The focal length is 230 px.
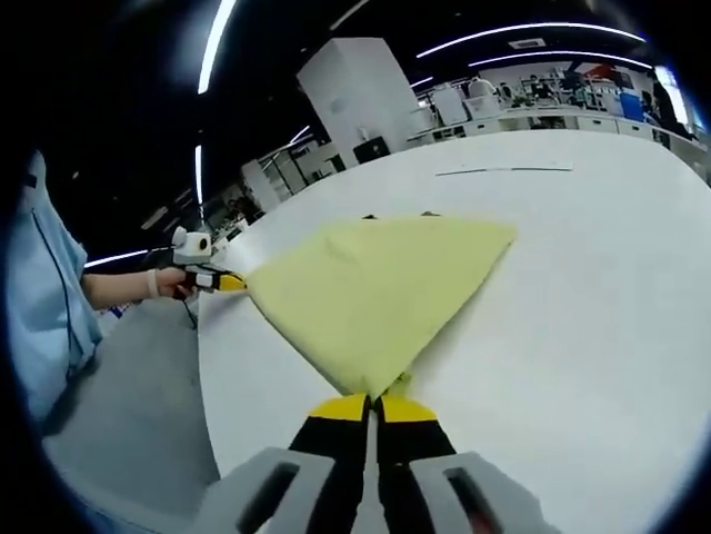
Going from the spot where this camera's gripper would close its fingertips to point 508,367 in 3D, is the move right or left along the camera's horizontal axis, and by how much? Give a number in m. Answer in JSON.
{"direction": "right", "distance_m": 0.064}

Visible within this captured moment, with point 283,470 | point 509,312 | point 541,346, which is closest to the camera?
point 283,470

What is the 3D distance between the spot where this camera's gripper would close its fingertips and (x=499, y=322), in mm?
77

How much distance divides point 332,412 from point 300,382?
0.296 feet

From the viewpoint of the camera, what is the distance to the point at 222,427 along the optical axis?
15.5 centimetres

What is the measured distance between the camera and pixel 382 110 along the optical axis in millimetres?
2275

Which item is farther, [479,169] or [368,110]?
[368,110]

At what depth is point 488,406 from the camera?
0.10 meters

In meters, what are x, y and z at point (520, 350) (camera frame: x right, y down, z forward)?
(0.086, 0.037, 0.109)

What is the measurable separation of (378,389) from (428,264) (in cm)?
11.6

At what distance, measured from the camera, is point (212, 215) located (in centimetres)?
469.7

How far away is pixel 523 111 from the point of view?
1376 mm

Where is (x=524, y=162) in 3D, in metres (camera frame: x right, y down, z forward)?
(0.294, -0.230, 0.325)

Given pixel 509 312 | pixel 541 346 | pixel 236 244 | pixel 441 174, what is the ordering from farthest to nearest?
1. pixel 236 244
2. pixel 441 174
3. pixel 509 312
4. pixel 541 346

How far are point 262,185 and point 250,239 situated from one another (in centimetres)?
529.7

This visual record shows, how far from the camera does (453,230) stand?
22.4cm

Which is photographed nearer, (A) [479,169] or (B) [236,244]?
(A) [479,169]

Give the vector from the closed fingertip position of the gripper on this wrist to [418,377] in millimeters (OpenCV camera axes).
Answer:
(18, -1, 1)

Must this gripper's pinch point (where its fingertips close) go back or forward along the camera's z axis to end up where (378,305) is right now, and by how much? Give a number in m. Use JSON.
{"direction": "forward", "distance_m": 0.058}

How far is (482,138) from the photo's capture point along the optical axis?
63.7cm

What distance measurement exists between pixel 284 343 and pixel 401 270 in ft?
0.43

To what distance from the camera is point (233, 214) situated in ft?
15.48

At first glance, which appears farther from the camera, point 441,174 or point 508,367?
point 441,174

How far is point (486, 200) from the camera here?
26.9 centimetres

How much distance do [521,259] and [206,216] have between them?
6319 millimetres

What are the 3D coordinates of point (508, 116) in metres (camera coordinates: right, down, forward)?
(1.265, -1.532, 1.428)

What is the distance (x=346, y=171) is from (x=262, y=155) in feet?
16.81
